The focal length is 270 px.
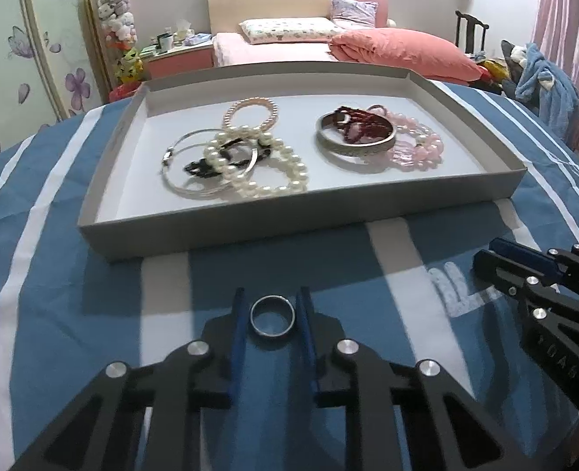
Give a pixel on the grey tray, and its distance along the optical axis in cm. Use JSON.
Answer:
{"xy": [301, 228], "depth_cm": 14.8}

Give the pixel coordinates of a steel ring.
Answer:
[273,318]

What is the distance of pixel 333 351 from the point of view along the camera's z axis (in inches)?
2.91

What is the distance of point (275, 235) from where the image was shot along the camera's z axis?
149 millimetres

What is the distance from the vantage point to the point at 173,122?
0.745ft

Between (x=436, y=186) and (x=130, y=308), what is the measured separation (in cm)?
18.6

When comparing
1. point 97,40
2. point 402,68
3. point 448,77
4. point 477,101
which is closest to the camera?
point 402,68

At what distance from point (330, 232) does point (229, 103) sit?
18.3cm

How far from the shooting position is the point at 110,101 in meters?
1.396

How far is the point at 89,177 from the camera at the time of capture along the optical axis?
0.182m

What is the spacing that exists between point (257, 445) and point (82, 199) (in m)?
0.204

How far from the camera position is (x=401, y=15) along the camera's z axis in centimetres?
173.7

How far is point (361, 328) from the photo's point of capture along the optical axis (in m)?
0.123

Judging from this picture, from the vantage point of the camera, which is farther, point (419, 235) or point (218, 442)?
point (419, 235)

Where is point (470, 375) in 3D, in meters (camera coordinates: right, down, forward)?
(0.096, 0.073, 0.105)

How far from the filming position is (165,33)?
1.417m

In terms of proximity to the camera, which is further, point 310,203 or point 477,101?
point 477,101

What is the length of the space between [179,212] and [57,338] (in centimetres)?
10.6

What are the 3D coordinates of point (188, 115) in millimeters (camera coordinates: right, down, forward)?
(-98, -117, 235)
